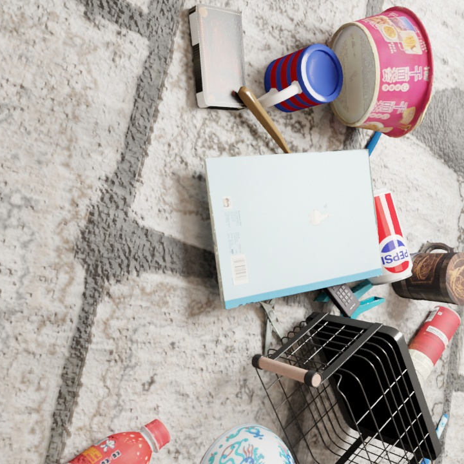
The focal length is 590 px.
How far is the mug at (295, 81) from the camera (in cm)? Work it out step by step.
Edges: (263, 77), (343, 77)
Real size ≈ 10.4 cm
Size in pixels = 343 − 263 = 80 px
Depth = focal length × real size ÷ size in pixels = 590 × 10.4 ÷ 80 = 76.7 cm
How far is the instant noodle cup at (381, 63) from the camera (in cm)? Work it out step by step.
Edges: (393, 6), (393, 137)
Real size ≈ 18.1 cm
Size in pixels = 137 − 6 = 131 px
Depth = focal length × real size ÷ size in pixels = 590 × 18.1 ÷ 131 = 81.5 cm
